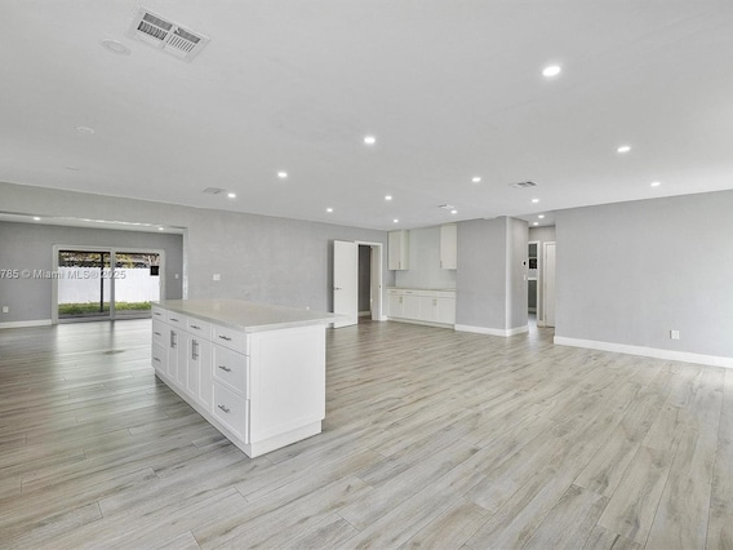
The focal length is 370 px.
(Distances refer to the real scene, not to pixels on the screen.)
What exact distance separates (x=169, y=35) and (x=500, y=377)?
4467 millimetres

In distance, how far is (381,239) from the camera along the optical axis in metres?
9.95

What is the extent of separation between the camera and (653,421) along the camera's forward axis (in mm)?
3200

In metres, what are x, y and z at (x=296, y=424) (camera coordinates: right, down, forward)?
(-0.52, 1.12, 2.79)

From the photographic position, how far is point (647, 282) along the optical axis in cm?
574

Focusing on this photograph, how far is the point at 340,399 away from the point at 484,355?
115 inches

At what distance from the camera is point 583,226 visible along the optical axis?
6.38 metres

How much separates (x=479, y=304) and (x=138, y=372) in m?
6.32

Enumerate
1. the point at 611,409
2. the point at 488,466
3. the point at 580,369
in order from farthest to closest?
1. the point at 580,369
2. the point at 611,409
3. the point at 488,466

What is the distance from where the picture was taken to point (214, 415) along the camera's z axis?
9.66 ft

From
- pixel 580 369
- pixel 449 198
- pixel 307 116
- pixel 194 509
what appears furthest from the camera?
pixel 449 198

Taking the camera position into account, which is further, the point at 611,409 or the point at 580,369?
the point at 580,369

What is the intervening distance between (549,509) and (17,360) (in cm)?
674

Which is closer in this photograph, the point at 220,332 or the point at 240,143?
the point at 220,332

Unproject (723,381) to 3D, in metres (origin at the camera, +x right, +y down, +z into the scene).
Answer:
(4.32, 1.29, 4.41)

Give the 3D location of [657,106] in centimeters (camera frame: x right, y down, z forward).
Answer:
(208, -120, 261)

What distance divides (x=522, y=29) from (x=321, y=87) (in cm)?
122

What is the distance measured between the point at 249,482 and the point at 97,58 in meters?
2.62

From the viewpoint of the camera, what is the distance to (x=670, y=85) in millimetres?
2335

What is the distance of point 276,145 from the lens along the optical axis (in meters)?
3.53

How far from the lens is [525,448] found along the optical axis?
2700mm

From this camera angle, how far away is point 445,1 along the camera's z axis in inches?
65.5

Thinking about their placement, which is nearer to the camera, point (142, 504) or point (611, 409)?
point (142, 504)
